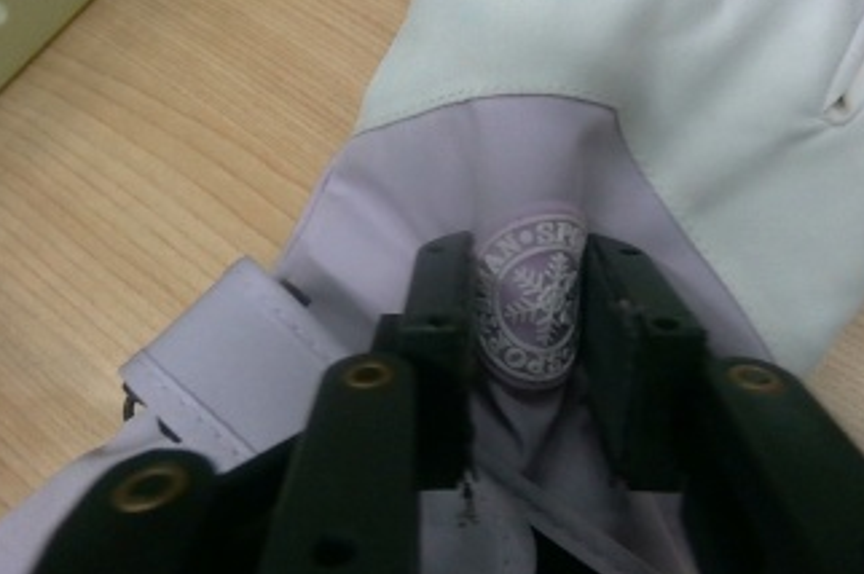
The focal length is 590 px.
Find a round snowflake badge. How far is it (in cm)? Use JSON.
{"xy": [532, 304], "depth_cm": 9.2}
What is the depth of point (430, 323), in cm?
7.5
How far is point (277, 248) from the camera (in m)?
0.17
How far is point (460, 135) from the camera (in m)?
0.10
